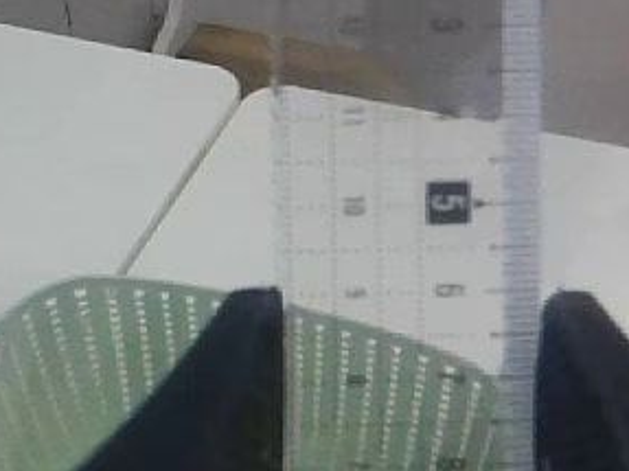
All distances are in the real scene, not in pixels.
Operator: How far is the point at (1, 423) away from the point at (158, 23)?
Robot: Roughly 1.942 meters.
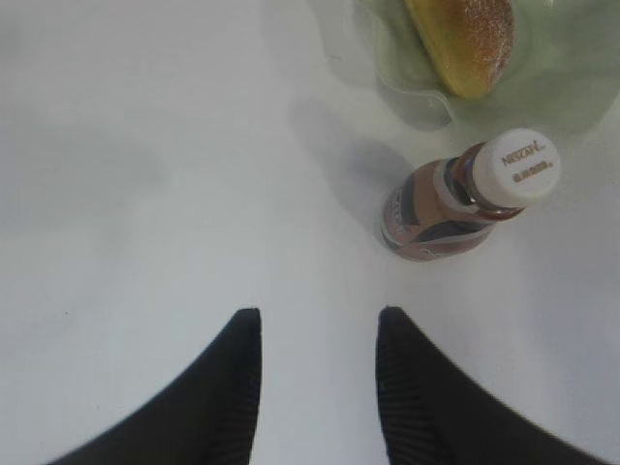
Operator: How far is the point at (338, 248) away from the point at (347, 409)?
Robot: Roughly 0.112 meters.
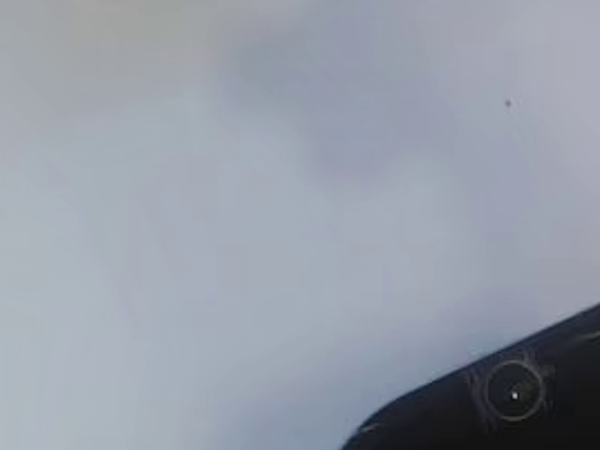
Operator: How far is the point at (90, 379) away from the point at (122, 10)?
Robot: Roughly 0.110 meters.
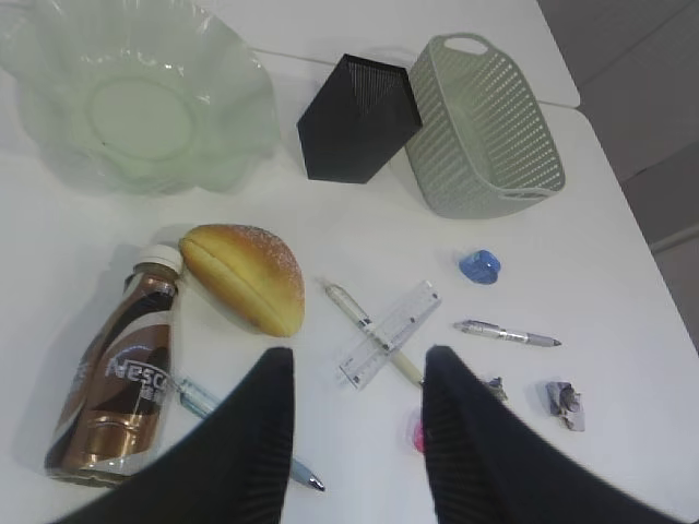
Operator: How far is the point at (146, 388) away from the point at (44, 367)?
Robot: Roughly 0.082 meters.
